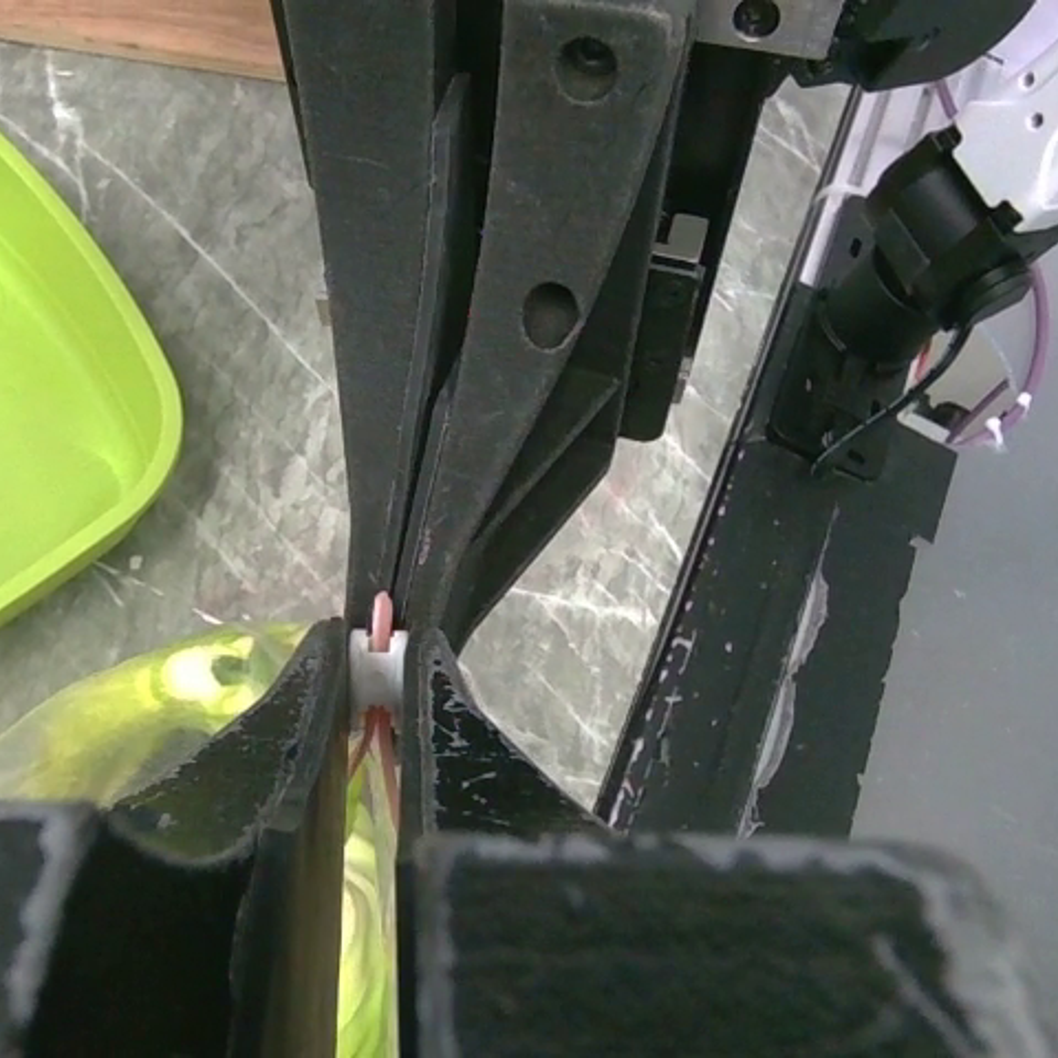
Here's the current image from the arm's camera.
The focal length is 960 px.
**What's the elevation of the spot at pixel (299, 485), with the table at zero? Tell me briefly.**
The spot at pixel (299, 485) is 0.0 inches above the table.

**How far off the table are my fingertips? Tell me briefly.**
The fingertips are 12.5 inches off the table.

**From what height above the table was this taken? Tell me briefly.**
The camera is 18.2 inches above the table.

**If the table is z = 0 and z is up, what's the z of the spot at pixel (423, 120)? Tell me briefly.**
Relative to the table, the height of the spot at pixel (423, 120) is 14.4 inches.

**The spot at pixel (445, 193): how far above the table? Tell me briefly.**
Measured up from the table, the spot at pixel (445, 193) is at 14.1 inches.

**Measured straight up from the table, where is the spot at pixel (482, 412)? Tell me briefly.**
The spot at pixel (482, 412) is 13.3 inches above the table.

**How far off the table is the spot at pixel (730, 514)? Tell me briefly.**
The spot at pixel (730, 514) is 0.0 inches above the table.

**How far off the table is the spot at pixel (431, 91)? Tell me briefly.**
The spot at pixel (431, 91) is 14.5 inches above the table.

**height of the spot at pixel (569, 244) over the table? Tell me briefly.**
Relative to the table, the height of the spot at pixel (569, 244) is 14.2 inches.

